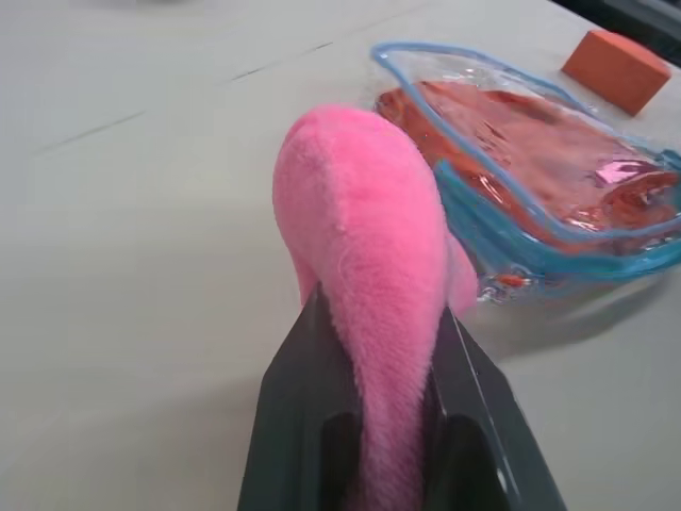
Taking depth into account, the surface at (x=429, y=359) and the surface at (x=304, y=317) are 2 cm apart.
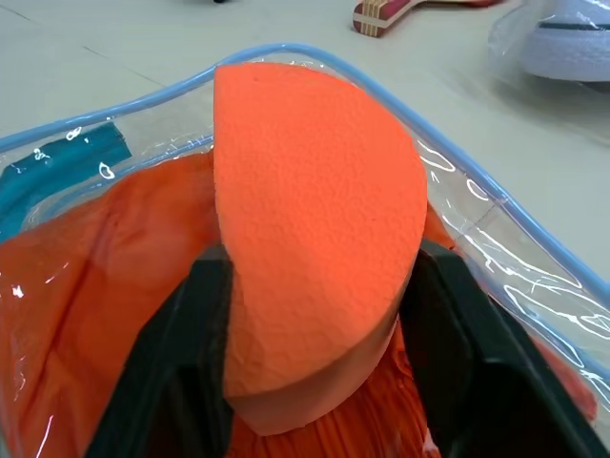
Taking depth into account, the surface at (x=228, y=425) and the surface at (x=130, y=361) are 2 cm apart.
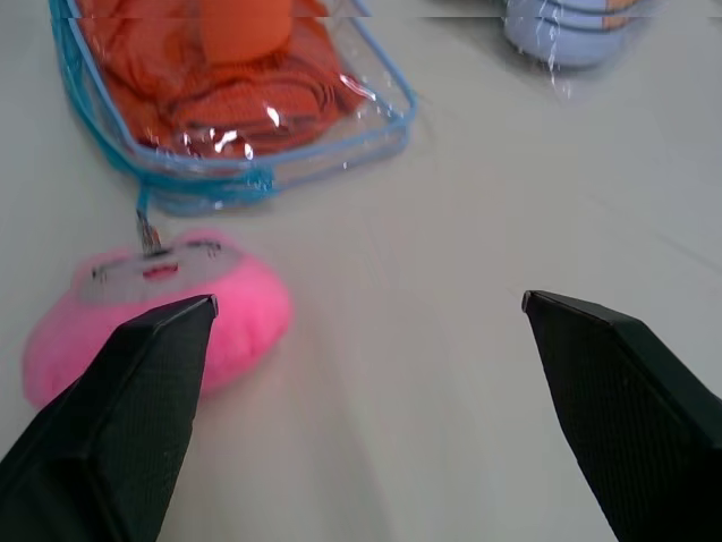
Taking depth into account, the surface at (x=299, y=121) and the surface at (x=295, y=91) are 2 cm apart.
